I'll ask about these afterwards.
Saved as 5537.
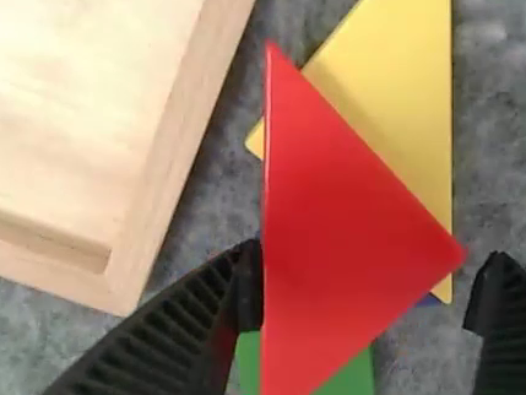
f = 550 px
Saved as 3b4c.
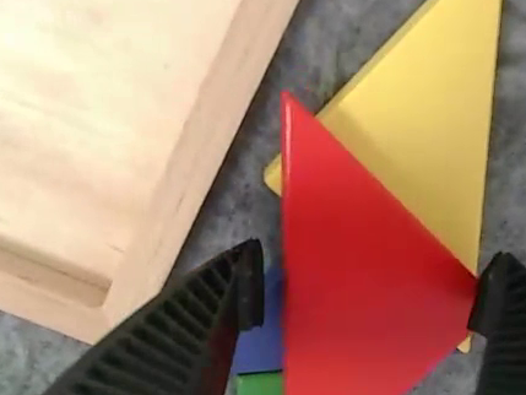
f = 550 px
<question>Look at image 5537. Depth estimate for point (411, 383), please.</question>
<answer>Around 0.163 m.</answer>
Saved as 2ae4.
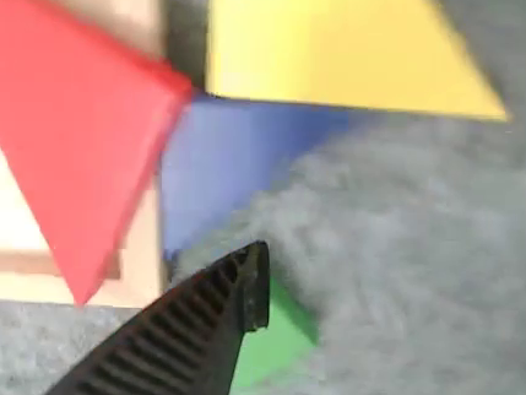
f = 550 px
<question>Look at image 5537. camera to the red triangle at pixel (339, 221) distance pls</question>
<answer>Around 0.129 m.</answer>
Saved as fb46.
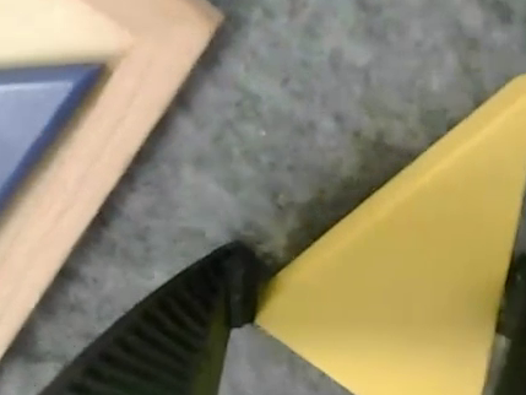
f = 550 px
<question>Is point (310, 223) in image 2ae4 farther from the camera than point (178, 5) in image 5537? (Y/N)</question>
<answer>Y.</answer>
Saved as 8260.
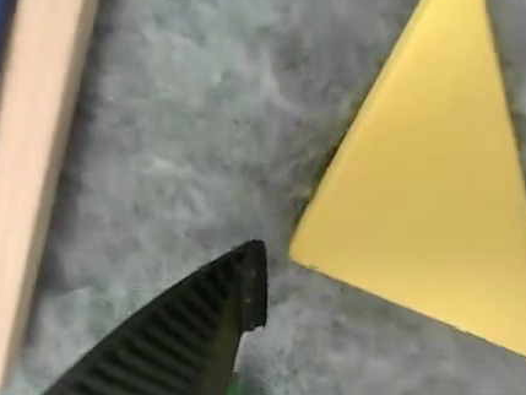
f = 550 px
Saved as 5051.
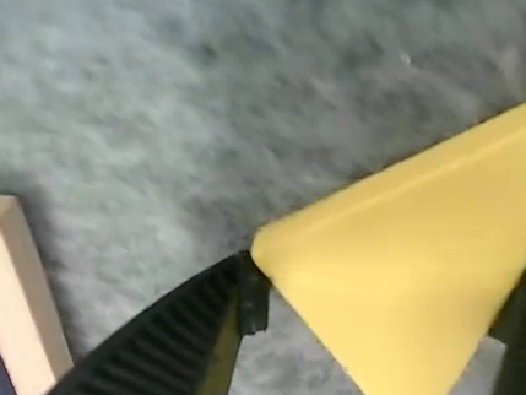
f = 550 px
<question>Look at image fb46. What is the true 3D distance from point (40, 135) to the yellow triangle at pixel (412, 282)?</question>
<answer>Around 0.075 m.</answer>
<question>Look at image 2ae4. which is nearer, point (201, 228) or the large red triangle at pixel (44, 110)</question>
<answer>The large red triangle at pixel (44, 110).</answer>
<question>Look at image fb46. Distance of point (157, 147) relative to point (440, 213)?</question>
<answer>Around 0.055 m.</answer>
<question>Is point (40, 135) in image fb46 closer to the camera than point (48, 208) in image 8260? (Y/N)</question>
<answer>Y.</answer>
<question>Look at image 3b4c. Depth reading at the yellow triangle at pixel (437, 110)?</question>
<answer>Around 0.118 m.</answer>
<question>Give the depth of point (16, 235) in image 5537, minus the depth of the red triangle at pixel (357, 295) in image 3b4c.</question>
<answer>0.023 m.</answer>
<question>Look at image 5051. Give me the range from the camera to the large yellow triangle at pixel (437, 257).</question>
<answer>Around 0.103 m.</answer>
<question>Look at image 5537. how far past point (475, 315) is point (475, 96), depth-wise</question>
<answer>Around 0.024 m.</answer>
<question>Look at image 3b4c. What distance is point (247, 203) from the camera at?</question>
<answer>Around 0.134 m.</answer>
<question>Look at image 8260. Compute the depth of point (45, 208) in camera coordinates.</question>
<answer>Around 0.125 m.</answer>
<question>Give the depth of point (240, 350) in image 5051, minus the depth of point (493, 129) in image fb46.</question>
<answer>0.034 m.</answer>
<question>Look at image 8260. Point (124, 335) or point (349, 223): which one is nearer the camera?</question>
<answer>Point (124, 335).</answer>
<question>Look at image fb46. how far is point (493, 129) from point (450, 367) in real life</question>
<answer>Around 0.053 m.</answer>
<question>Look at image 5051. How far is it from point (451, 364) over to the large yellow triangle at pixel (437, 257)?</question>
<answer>Around 0.029 m.</answer>
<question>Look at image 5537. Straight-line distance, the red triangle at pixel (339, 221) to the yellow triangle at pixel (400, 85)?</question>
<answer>Around 0.036 m.</answer>
